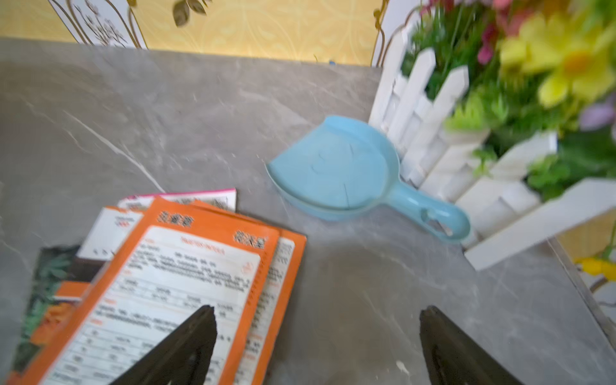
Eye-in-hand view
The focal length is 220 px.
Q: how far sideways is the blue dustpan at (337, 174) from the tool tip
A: right: 27 mm
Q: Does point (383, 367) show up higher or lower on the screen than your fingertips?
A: lower
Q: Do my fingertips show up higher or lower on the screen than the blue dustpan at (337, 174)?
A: lower
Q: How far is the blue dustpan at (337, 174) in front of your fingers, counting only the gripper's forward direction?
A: around 180 mm
